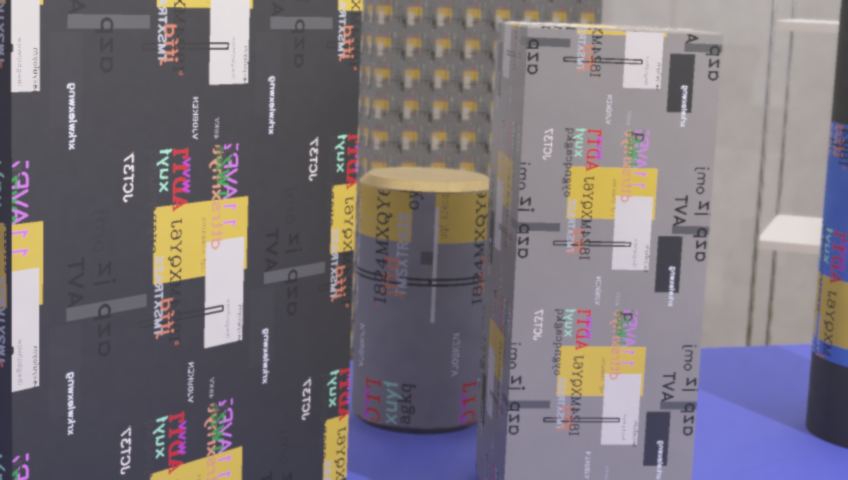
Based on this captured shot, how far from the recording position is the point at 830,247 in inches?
29.75

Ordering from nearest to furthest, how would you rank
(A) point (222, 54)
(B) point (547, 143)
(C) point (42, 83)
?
(C) point (42, 83), (A) point (222, 54), (B) point (547, 143)

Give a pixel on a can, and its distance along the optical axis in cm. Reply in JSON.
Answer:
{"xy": [419, 299], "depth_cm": 73.1}

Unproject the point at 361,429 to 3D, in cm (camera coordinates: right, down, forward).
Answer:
(-3.0, 9.1, 75.0)

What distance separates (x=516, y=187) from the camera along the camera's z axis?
607 mm

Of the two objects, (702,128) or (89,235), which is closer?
(89,235)

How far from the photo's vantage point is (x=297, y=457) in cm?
62.2

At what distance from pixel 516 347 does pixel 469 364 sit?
13.6cm

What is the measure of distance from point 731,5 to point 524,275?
10.674 feet

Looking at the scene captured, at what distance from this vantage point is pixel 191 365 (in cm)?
56.6

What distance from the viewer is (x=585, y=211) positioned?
0.61 m

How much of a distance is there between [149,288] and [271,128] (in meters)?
0.08

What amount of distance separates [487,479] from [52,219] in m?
0.24

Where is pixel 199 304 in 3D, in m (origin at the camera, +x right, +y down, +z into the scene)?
(-0.082, 0.023, 0.565)

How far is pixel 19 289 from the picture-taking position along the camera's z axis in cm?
49.8

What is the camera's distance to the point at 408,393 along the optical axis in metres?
0.74

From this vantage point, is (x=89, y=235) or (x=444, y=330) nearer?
(x=89, y=235)

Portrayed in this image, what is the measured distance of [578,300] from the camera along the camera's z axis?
24.07 inches
